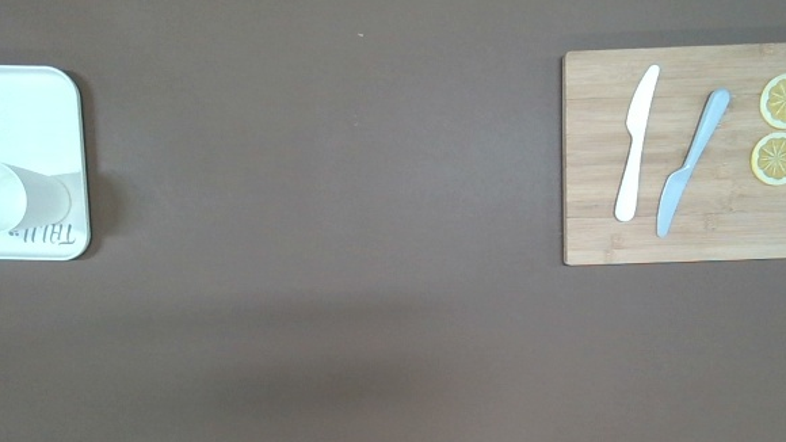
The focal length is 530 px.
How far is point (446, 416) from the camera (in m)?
0.653
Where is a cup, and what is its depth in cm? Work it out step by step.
Pixel: (33, 198)
Edges: (34, 172), (34, 227)
Span in the image = 227 − 172 = 55 px
Actual span ≈ 5.9 cm
Depth = focal length × actual span / span in the image = 530 × 5.9 / 55 = 56.9 cm
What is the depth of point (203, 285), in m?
0.634
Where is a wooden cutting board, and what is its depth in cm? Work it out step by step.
Pixel: (732, 217)
Edges: (710, 47), (718, 259)
Span in the image = √((718 − 710)² + (259 − 47)²) = 212 px
Actual span ≈ 23.8 cm
Depth = focal length × actual span / span in the image = 530 × 23.8 / 212 = 59.5 cm
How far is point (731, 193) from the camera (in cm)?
59.9
